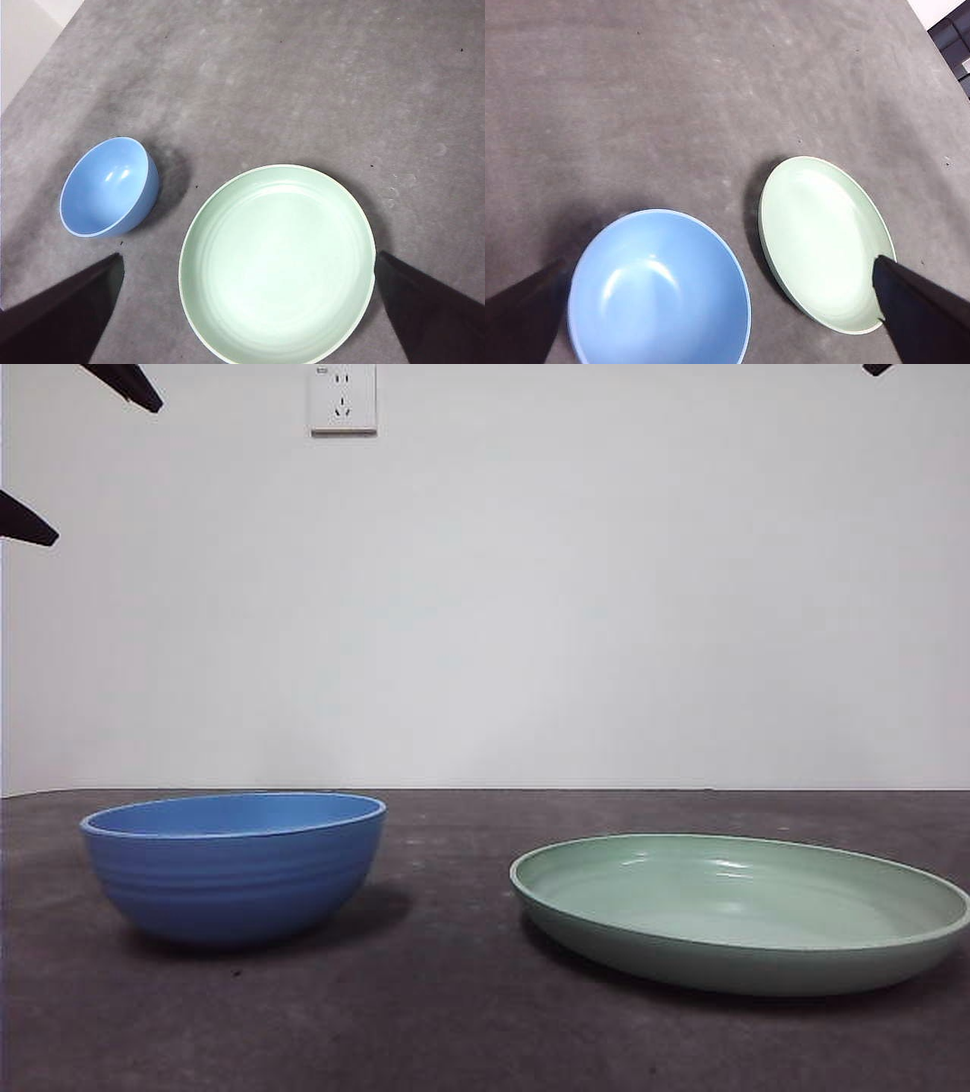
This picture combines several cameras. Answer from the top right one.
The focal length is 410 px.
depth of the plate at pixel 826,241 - 476 mm.
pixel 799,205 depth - 474 mm.
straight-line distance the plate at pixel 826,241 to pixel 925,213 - 240 mm.
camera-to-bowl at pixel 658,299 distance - 337 mm.
